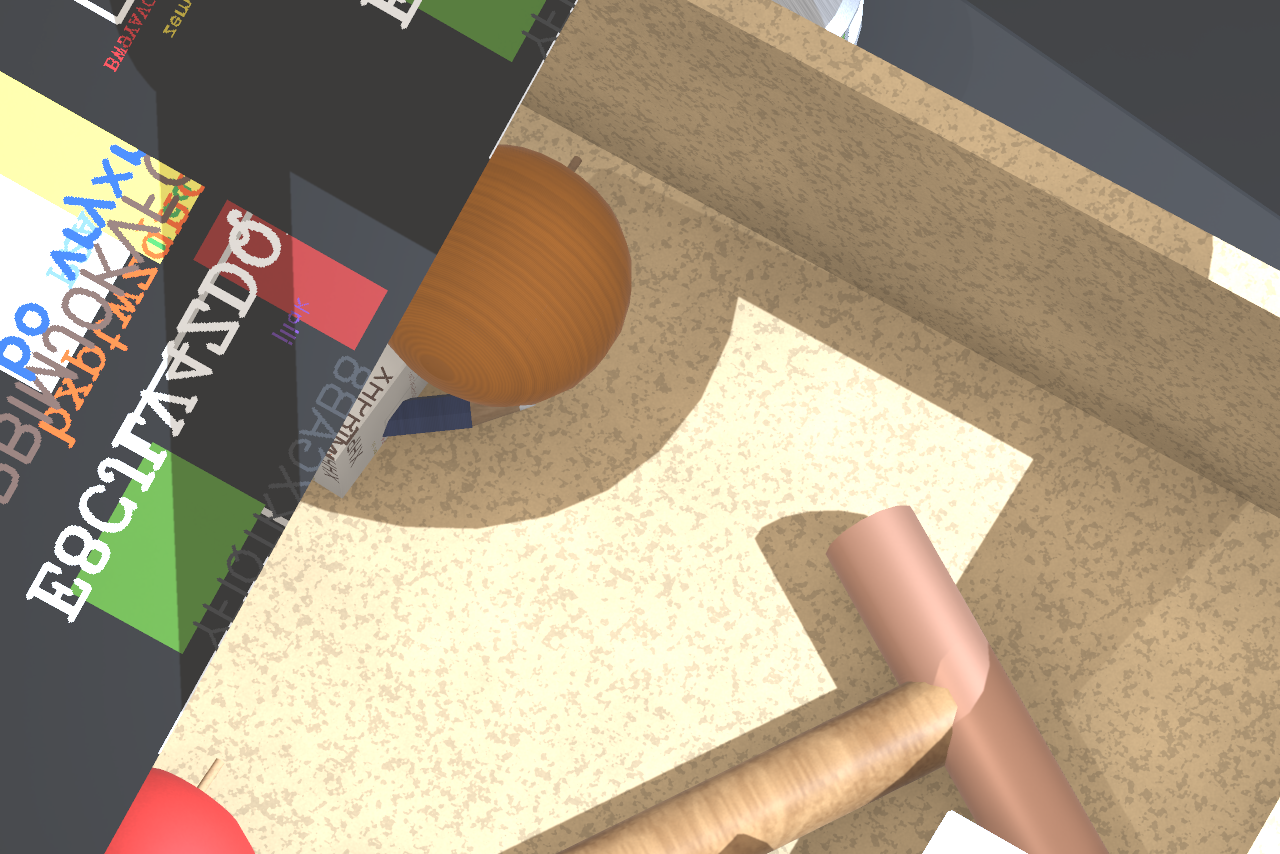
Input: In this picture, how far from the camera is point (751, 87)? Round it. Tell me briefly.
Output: It's about 113 cm away.
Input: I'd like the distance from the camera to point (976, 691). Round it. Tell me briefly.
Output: Estimated at 113 cm.
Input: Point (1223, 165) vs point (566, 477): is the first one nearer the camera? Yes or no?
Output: no
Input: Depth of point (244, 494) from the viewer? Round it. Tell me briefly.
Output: The camera is 103 cm from point (244, 494).
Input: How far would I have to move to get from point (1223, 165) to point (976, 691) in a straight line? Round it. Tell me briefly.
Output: Best guess: 111 cm.
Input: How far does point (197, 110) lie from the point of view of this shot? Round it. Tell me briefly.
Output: 103 cm, roughly.
